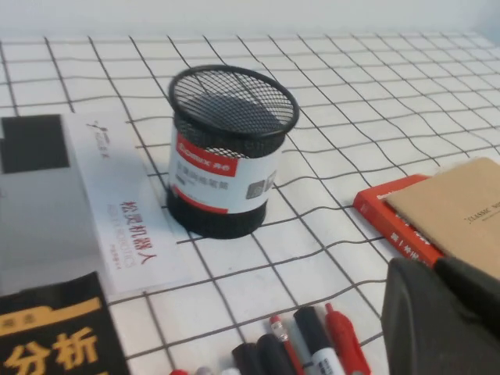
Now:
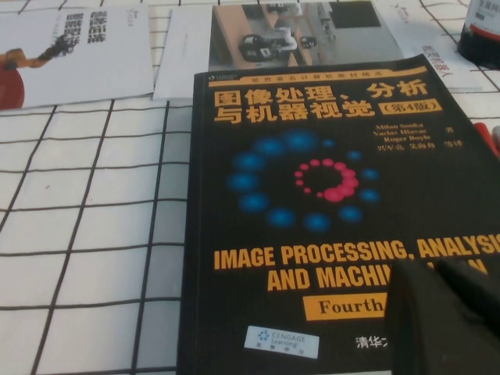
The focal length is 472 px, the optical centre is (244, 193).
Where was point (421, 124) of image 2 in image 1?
out of view
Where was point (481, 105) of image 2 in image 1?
[188, 313]
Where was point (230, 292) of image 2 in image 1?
out of view
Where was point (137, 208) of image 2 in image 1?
out of view
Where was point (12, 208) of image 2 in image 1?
out of view
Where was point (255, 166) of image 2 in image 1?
out of view
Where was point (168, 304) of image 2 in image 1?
out of view
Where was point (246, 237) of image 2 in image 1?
out of view
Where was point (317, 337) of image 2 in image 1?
out of view
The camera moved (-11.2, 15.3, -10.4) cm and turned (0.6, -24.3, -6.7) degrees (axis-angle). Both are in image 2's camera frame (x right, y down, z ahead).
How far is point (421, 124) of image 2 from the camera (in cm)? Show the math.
Match in image 1: out of view, so can't triangulate
Depth ≈ 31.7 cm
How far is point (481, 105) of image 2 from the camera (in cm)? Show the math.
Match in image 1: (188, 313)
Lens distortion: small
With the camera's turn undone = (188, 313) rotated by (-0.6, 24.3, 6.7) degrees = (378, 327)
Shift in y = 327 - 105 = 222 px
Pixels from centre = 327 - 193 = 134 px
Depth = (focal length * move down - pixels from centre * move ahead) / shift = (472 * 15.3 - 134 * (-10.4)) / 222 = (7221.6 - (-1393.6)) / 222 = 8615.2 / 222 = 38.8 cm
